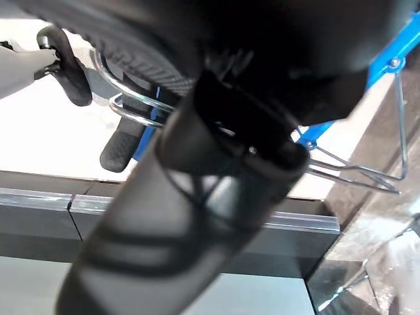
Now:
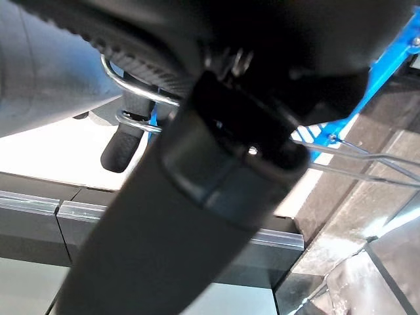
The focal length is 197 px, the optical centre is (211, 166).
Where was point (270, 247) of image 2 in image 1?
[301, 232]
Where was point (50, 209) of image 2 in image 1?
[62, 205]
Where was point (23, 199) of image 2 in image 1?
[34, 195]
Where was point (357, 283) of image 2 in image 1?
[403, 267]
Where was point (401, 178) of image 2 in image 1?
out of view
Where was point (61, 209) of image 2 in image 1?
[74, 203]
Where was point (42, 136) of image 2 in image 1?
[47, 128]
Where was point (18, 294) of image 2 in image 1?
[37, 295]
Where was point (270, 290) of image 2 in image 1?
[301, 279]
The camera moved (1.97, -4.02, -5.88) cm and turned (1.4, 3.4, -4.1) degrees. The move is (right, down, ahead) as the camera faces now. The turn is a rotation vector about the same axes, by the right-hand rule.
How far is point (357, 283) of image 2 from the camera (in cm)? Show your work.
Match in image 1: (403, 267)
Lens distortion: too large to triangulate
Depth ≈ 63.1 cm
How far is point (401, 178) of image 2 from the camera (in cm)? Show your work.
Match in image 1: out of view, so can't triangulate
Depth ≈ 47.1 cm
